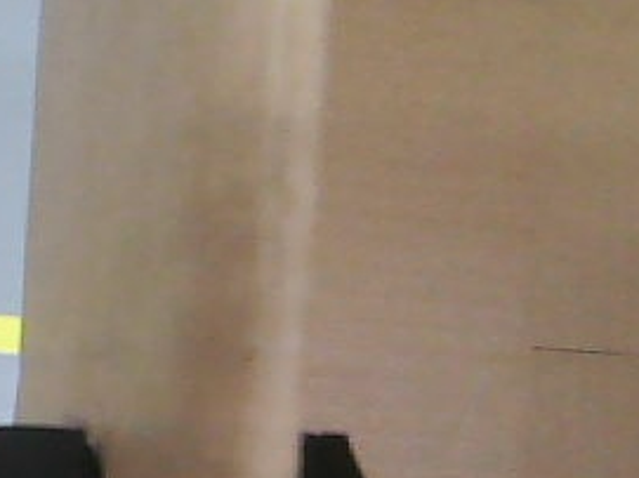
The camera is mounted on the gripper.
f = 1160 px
Which object lies further away from the lens, the box @ <185, 161> or point <366, 34>?
Point <366, 34> is further.
In this picture, how far from the camera is point <531, 323>?
The camera is 346 mm from point <531, 323>.
What's the camera's distance to point <446, 274>?
Approximately 340 mm.
What is the distance between the camera and point <479, 361>?
The camera is 339 mm from point <479, 361>.
